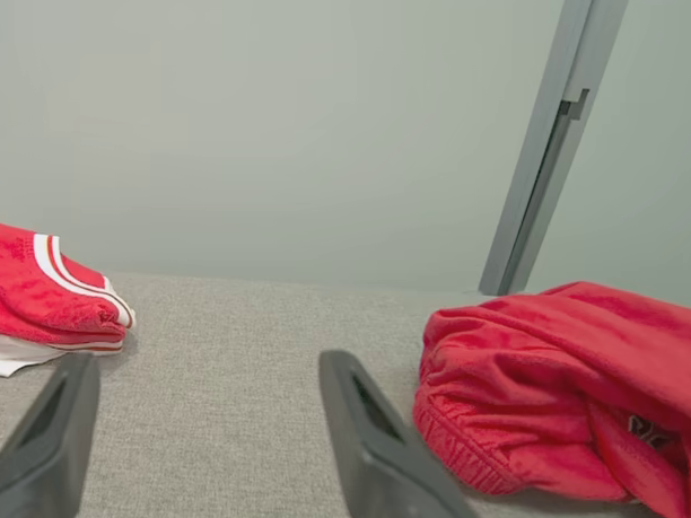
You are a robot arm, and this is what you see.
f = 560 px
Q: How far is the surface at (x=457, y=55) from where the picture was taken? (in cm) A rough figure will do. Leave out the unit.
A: 67
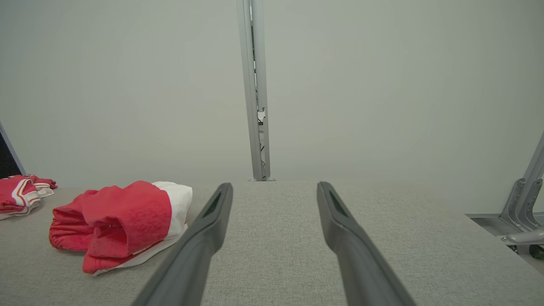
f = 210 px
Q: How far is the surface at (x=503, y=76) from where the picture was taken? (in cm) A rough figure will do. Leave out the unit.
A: 61
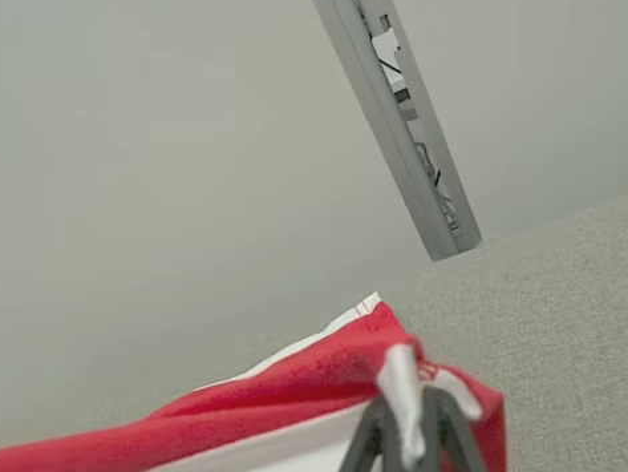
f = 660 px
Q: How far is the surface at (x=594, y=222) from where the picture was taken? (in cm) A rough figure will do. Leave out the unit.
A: 40
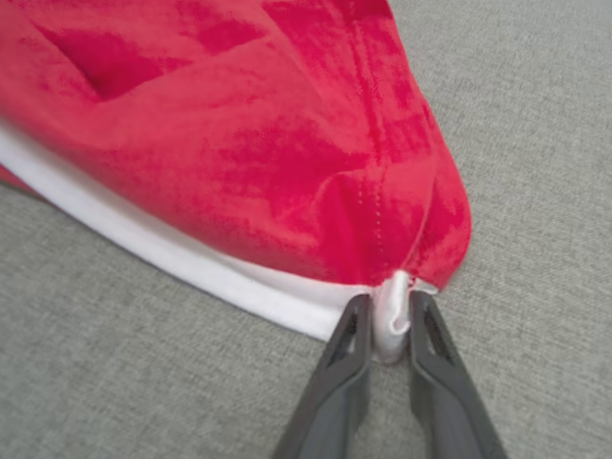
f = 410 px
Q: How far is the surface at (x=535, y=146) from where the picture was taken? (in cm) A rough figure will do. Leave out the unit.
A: 13
